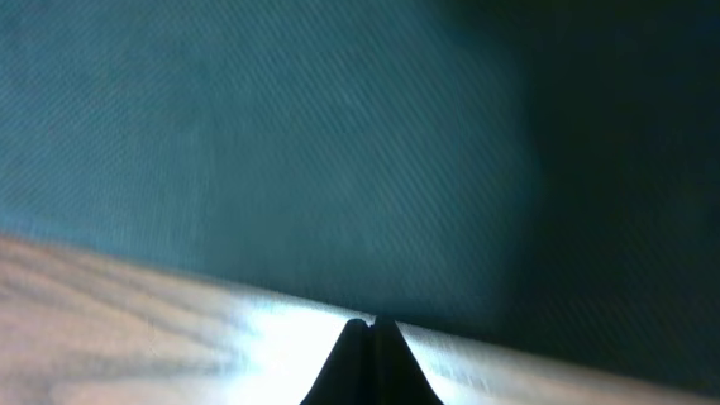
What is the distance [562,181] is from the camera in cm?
12.9

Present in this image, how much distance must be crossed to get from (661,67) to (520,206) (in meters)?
0.058

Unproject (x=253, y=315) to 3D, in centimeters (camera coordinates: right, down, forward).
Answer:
(-3.9, 4.1, 15.1)

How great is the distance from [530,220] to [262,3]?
0.119 meters

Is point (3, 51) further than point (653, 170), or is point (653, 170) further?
point (3, 51)

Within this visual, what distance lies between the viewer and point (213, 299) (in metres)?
0.154

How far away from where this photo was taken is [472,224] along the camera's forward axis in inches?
5.34

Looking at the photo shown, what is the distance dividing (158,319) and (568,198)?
0.154 meters

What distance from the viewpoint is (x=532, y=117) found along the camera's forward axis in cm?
12.8

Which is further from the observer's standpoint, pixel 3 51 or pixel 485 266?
pixel 3 51

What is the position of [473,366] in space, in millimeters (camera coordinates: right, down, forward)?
(38, 55, 137)

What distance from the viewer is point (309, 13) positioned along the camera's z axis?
0.141 meters

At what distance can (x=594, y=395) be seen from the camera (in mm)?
129

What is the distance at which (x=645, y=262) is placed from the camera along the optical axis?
0.413ft

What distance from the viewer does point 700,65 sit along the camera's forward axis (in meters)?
0.117

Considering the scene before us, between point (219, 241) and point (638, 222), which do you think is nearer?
point (638, 222)

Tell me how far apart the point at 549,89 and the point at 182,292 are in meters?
0.147

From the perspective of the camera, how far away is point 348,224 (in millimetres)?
145

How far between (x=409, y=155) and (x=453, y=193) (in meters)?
0.019

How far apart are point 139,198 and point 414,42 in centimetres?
12.0

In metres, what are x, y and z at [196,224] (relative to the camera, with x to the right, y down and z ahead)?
(-0.062, 0.008, 0.158)
